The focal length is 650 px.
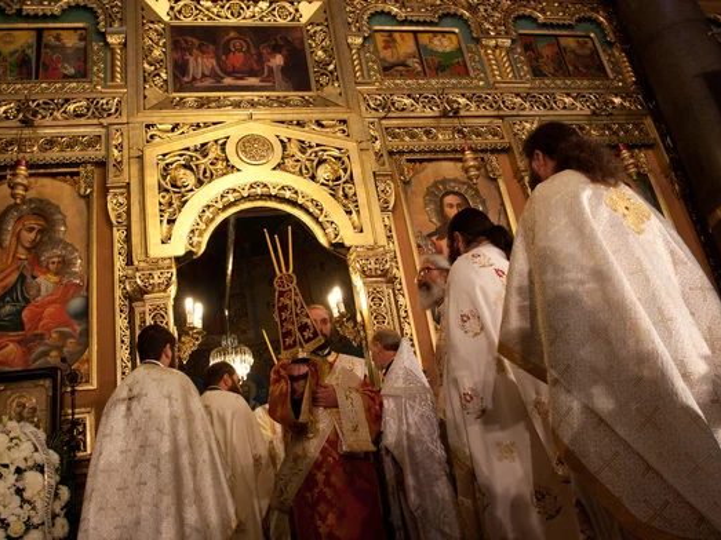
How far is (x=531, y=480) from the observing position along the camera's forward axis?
9.70 ft

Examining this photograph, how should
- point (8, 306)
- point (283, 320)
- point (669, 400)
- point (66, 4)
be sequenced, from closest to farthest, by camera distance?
1. point (669, 400)
2. point (283, 320)
3. point (8, 306)
4. point (66, 4)

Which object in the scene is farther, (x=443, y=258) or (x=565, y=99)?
(x=565, y=99)

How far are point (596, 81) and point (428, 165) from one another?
255cm

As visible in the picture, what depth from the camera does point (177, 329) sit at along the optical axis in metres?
5.90

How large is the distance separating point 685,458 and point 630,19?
7295 mm

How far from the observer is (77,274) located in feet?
18.3

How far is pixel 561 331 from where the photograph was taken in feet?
7.24

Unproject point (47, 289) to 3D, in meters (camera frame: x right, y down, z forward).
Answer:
(-2.67, 0.17, 5.47)

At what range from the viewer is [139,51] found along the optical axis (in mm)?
6722

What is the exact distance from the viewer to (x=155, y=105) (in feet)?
21.2

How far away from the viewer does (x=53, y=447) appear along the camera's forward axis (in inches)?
169

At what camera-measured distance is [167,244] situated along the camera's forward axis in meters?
5.69

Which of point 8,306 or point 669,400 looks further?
point 8,306

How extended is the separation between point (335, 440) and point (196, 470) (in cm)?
90

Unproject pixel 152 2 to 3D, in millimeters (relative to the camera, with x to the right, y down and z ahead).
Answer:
(-2305, -2969, 7140)

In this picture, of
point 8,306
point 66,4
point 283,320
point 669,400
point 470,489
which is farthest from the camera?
point 66,4

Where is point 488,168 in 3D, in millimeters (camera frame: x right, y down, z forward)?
(1351, -1069, 6905)

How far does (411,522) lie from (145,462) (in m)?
1.67

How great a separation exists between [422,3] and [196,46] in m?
2.80

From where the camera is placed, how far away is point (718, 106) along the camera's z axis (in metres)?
6.90

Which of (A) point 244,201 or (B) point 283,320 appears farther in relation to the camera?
(A) point 244,201

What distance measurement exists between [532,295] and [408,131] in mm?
4816
